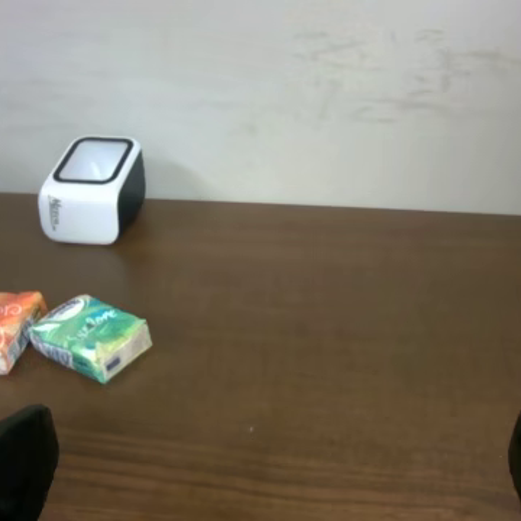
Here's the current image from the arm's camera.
Operator: Which side should I shove the green-and-white Kleenex tissue pack from, left or right, so it slides out of the frame across the more distant side edge?
Robot: left
Operator: Would a rule saying the gripper must be to the right of the green-and-white Kleenex tissue pack, in the camera's view, be satisfied?
Robot: yes
